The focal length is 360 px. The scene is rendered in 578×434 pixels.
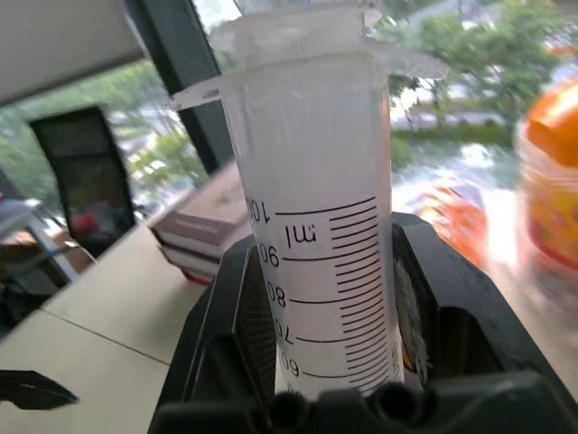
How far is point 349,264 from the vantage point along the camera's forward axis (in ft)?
0.246

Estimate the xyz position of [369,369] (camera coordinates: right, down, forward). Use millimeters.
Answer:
(20, 37, 85)

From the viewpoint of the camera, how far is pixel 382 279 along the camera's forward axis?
81 millimetres

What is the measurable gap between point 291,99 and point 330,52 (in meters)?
0.012

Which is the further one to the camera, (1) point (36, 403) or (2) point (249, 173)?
(1) point (36, 403)

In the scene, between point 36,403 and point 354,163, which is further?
point 36,403

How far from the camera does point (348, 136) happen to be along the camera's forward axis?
0.068 m

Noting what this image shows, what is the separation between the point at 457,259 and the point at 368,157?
2.6 cm

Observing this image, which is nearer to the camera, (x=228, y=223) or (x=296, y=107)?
(x=296, y=107)

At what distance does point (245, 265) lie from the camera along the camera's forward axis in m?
0.077

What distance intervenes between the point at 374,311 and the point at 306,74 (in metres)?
0.053

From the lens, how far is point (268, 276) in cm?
8.0

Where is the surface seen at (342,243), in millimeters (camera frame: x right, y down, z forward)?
(12, 6, 73)

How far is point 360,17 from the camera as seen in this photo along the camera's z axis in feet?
0.222

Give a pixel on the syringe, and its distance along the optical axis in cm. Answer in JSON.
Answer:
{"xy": [321, 235], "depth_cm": 7.2}

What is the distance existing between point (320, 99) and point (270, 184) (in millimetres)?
19

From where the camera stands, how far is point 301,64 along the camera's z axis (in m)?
0.064

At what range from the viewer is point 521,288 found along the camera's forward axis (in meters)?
0.352
